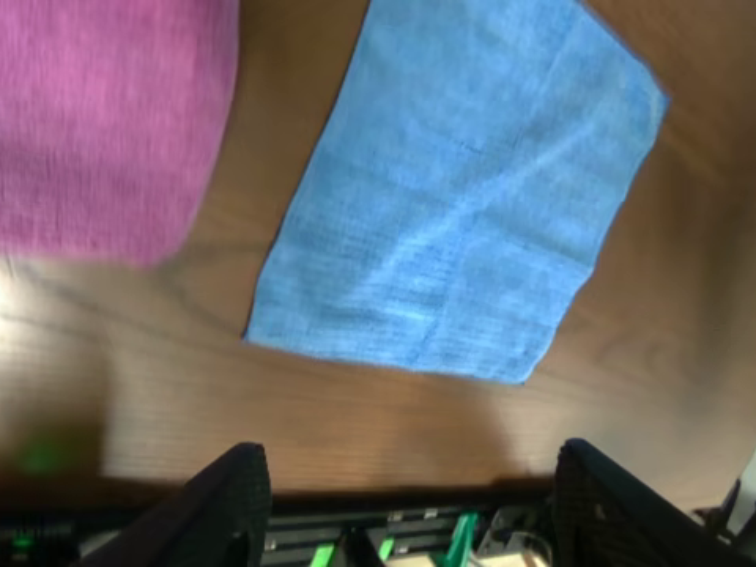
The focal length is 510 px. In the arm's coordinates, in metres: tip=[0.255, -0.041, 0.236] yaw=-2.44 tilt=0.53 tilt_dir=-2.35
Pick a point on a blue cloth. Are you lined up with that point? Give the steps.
Blue cloth: pixel (487, 140)
Where the gripper would land: (203, 217)
Gap right in the picture ≈ 0.216 m
Gap up in the picture ≈ 0.017 m
Picture right, in the arm's axes = (cos(yaw), sin(yaw)) = (cos(-2.44), sin(-2.44)) = (-0.764, -0.645)
Picture up, in the arm's axes = (-sin(yaw), cos(yaw)) = (0.645, -0.764)
Move = gap right * picture right + gap up * picture up = 0.216 * (-0.764, -0.645) + 0.017 * (0.645, -0.764) = (-0.154, -0.152) m
Goal = tip + move = (0.255, -0.041) + (-0.154, -0.152) = (0.101, -0.193) m
Length of the move = sqrt((-0.154)^2 + (-0.152)^2) = 0.216 m
Lined up (within 0.02 m)? 0.216 >= 0.02, so no
